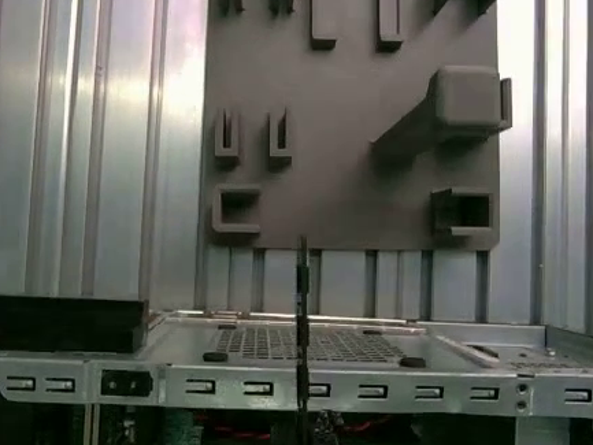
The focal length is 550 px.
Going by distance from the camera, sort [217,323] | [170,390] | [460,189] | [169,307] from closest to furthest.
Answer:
1. [170,390]
2. [217,323]
3. [460,189]
4. [169,307]

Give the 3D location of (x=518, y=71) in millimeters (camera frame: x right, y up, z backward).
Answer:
(161, 109, -401)

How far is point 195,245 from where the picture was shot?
0.37 metres

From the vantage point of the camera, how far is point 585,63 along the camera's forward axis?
1.330 feet

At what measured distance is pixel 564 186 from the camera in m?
0.40

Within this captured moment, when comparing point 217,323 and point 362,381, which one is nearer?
point 362,381

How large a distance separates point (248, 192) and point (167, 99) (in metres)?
0.10

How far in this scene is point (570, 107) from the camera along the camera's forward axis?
0.40 m

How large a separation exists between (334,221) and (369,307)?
0.07 metres

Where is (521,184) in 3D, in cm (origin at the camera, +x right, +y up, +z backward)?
(16.0, 2.7, -39.6)

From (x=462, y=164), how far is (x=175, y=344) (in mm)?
239

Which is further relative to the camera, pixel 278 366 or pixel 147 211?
pixel 147 211

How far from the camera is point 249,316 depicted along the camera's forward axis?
0.36 metres

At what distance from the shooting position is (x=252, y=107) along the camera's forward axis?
0.38 meters

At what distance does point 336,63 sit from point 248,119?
7.3 cm

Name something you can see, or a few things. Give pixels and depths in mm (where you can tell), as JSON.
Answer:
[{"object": "holder block", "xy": [352, 92], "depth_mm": 382}, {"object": "ram", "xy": [304, 299]}]

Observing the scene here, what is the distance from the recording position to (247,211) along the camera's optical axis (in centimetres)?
36.7

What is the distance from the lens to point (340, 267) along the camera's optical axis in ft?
1.26
